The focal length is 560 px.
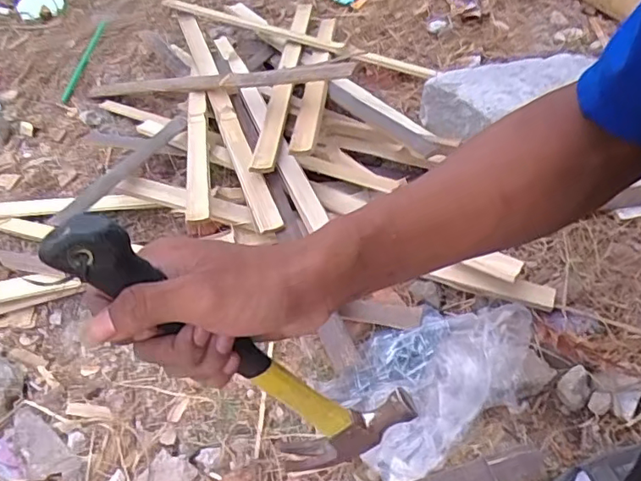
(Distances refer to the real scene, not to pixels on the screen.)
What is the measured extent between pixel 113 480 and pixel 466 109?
1.805ft

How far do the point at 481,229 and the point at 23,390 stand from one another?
1.563 ft

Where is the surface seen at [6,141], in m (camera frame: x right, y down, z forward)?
(-0.494, -0.155, 0.867)

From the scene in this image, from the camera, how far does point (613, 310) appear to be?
585 millimetres

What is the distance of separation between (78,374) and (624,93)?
0.539 metres

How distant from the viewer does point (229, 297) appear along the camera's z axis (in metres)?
0.264

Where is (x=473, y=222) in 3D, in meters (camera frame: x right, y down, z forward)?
(0.090, -0.011, 0.328)

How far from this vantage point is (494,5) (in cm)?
108.4

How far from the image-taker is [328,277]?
0.974 feet

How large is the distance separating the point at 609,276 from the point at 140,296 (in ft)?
1.754

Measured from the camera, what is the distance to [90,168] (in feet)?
2.639

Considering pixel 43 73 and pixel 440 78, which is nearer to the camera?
pixel 440 78

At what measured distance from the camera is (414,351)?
20.86 inches

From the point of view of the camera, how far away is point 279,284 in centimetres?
28.0

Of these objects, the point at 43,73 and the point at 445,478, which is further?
the point at 43,73

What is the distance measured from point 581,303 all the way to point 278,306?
16.82 inches

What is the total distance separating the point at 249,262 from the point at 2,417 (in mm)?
398

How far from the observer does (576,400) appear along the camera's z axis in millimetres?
508

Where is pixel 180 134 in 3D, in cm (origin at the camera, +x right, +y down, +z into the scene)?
(-18.4, -14.0, 73.0)

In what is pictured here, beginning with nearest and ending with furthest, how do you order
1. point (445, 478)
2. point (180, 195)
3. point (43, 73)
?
point (445, 478)
point (180, 195)
point (43, 73)

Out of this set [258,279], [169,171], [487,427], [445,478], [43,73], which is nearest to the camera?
[258,279]

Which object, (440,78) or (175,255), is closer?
(175,255)

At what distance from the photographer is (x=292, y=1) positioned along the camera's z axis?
110.3cm
